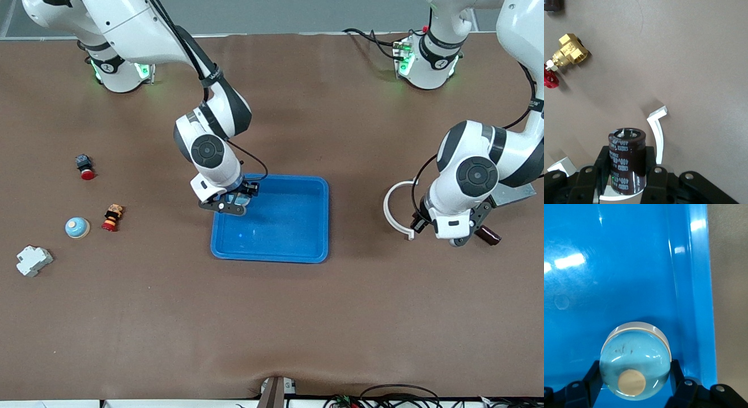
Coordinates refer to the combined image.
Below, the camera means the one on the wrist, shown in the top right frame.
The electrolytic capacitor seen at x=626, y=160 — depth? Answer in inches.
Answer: About 5.2 in.
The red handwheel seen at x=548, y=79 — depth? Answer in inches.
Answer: About 9.1 in.
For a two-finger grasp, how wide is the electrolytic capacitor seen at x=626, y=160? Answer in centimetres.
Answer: That'd be about 2.7 cm.
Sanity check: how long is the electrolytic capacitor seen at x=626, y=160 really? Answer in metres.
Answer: I'd guess 0.051 m.
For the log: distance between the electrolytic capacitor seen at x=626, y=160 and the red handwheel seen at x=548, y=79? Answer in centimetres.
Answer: They're about 16.3 cm apart.
